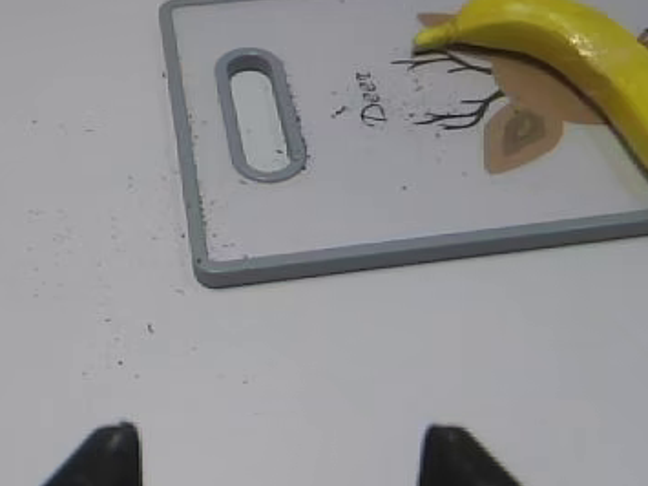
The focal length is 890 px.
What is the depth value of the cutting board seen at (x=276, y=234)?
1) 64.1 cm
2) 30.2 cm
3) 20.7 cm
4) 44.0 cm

4

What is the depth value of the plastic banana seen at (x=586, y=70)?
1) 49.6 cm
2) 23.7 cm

1

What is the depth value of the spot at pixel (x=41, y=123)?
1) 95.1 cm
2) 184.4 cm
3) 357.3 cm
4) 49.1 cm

4

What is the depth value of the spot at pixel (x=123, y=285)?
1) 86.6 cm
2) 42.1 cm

2

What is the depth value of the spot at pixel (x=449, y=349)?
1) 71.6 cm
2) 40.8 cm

2

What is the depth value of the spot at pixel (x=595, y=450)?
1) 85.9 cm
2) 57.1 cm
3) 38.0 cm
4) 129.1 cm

3

